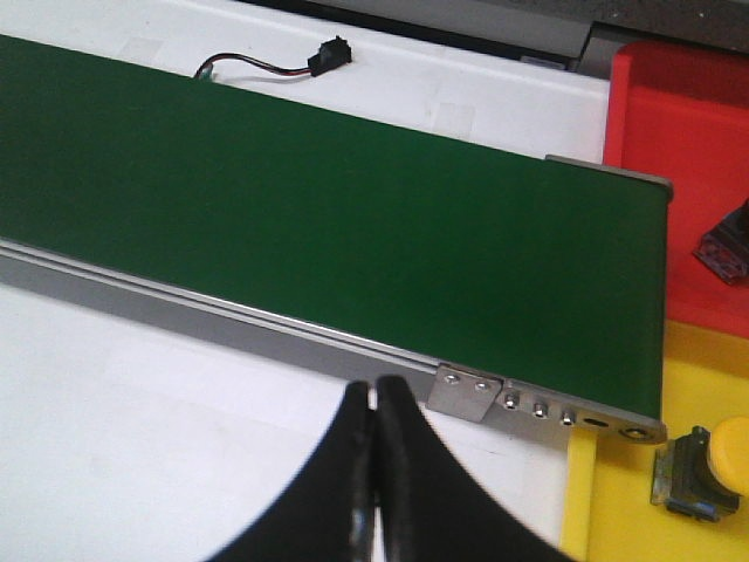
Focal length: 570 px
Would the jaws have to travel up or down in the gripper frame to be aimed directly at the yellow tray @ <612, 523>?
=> down
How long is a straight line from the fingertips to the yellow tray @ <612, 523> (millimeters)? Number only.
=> 264
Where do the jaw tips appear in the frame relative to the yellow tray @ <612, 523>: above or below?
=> Above
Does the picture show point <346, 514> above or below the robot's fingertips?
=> Below
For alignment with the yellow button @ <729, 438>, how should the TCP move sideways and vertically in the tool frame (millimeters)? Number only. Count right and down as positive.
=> (+162, +97)
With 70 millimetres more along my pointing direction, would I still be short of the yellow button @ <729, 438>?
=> Yep
